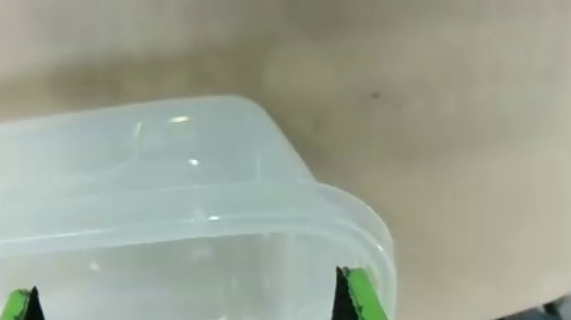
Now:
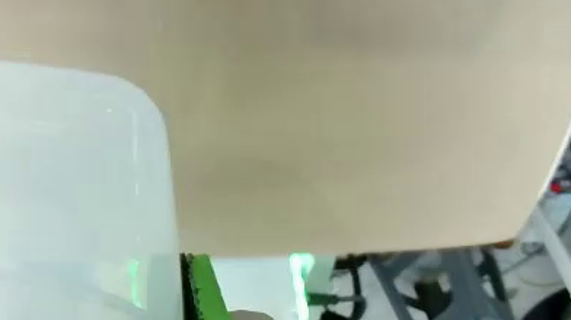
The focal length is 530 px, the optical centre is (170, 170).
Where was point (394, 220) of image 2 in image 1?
[466, 298]
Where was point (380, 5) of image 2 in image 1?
[449, 114]
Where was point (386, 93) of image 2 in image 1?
[456, 192]
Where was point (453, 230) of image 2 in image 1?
[520, 295]
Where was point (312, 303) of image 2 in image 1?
out of view
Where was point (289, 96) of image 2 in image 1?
[366, 212]
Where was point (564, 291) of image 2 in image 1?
out of view
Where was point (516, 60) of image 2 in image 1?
out of view
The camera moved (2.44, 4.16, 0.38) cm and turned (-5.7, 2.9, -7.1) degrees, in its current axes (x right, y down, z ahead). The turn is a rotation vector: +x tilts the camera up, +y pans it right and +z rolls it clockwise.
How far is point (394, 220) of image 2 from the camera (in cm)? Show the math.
In image 1: (466, 298)
Lens distortion: too large to triangulate
Estimated depth ≈ 30.0 cm
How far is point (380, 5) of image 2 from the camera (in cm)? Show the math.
In image 1: (449, 114)
Lens distortion: too large to triangulate
Estimated depth ≈ 21.3 cm
